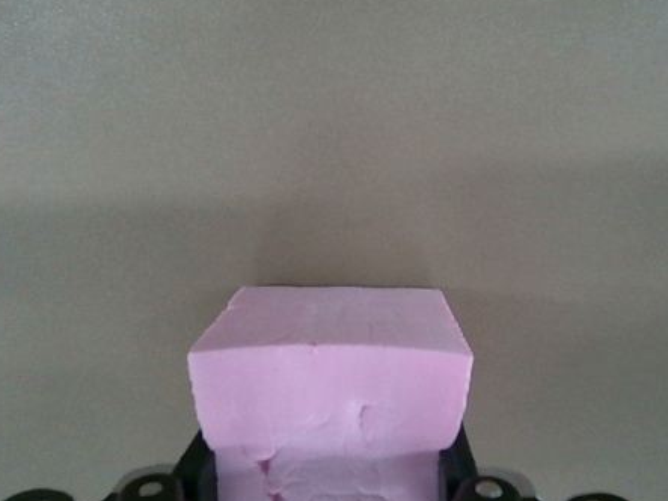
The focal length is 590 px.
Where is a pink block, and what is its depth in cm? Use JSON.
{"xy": [330, 390], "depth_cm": 13.1}
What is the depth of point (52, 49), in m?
0.171
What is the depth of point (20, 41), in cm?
17.1
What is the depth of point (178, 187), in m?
0.181
